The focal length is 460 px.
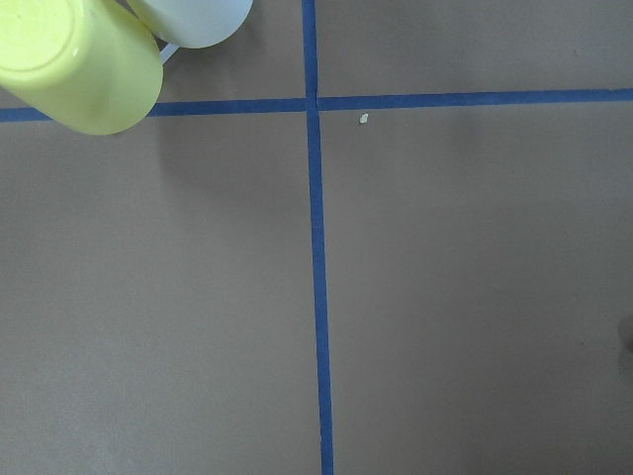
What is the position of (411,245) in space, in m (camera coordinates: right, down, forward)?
(0.075, 0.004, 0.362)

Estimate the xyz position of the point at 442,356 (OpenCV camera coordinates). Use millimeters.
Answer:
(101, 94, 370)

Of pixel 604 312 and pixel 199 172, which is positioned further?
pixel 604 312

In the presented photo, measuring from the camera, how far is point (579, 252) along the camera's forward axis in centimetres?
36.8

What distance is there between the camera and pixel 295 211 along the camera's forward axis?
0.355 m

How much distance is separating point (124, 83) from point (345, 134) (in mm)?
170

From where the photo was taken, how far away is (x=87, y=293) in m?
0.353

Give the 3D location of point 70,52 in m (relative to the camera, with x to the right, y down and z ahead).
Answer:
(-0.101, -0.077, 0.188)

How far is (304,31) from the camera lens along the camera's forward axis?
0.344 meters

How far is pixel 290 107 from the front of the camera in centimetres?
34.8

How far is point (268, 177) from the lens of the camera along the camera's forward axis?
13.86 inches

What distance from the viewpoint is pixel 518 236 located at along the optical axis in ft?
1.197

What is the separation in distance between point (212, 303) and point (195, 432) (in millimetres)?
106

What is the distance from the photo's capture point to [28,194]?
0.345 m

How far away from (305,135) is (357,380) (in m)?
0.198

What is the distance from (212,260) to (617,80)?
34.6 centimetres

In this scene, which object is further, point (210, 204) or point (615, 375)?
point (615, 375)

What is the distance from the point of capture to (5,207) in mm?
345

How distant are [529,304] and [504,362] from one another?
51 mm
